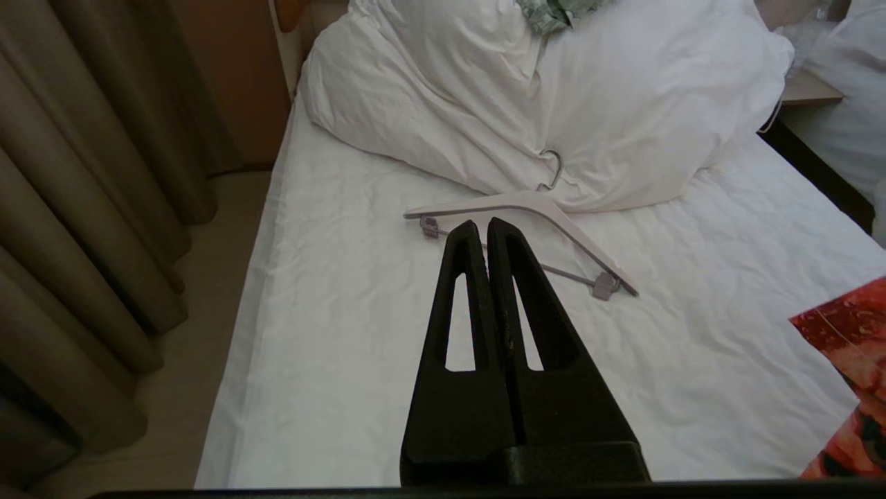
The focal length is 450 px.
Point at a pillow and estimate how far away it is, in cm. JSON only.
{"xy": [450, 92], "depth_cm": 87.4}
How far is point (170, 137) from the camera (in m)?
1.406
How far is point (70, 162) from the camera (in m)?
1.010
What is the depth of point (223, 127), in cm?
166.4
